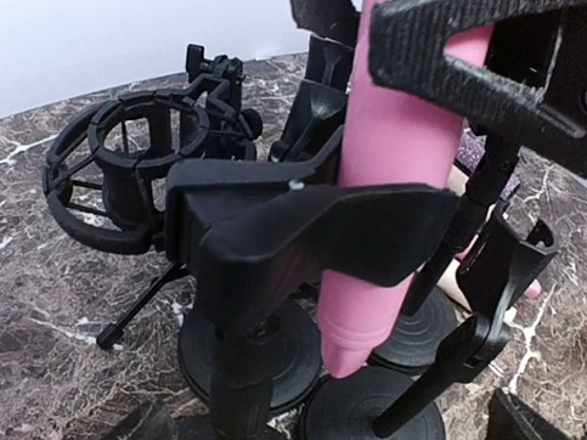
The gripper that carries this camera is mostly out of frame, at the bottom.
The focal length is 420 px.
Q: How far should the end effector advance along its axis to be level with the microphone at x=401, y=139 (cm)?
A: around 3.6cm
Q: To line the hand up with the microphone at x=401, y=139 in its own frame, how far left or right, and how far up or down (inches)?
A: right 0.7in / up 2.4in
